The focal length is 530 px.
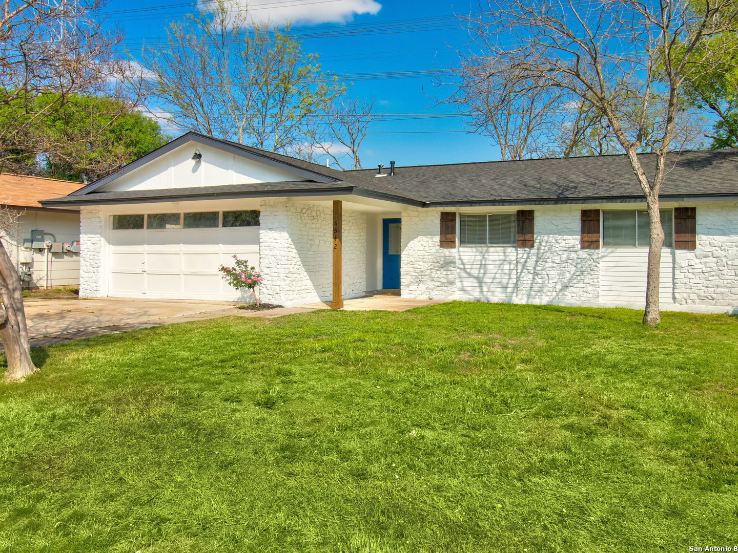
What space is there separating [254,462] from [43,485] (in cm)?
135

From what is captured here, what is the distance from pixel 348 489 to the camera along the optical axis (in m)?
3.39

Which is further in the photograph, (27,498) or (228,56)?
(228,56)

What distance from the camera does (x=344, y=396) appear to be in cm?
528

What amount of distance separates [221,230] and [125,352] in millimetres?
6515

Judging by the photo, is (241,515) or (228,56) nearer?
(241,515)

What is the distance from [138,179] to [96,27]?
26.5 ft

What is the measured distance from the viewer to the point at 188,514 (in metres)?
3.10

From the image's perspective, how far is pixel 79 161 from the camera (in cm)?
718

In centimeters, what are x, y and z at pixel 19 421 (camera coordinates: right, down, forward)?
(-302, 126, 464)

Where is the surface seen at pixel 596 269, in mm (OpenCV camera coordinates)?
(5458, -179, 12469)

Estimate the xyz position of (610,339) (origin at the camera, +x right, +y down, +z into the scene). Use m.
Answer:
(3.75, 0.98, 8.06)

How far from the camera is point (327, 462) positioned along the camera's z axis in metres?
3.80

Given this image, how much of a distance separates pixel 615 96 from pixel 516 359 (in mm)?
6166

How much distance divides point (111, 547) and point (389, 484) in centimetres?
162

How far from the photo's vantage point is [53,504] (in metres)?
3.27

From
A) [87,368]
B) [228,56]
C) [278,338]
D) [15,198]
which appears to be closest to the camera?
[87,368]

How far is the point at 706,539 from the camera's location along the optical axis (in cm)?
274

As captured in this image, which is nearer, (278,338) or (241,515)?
(241,515)

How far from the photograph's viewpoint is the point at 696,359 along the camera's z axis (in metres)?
6.66

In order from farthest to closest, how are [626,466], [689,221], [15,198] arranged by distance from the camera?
1. [15,198]
2. [689,221]
3. [626,466]

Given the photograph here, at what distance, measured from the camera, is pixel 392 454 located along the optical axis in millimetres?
3922

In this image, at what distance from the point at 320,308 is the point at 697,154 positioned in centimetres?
1072
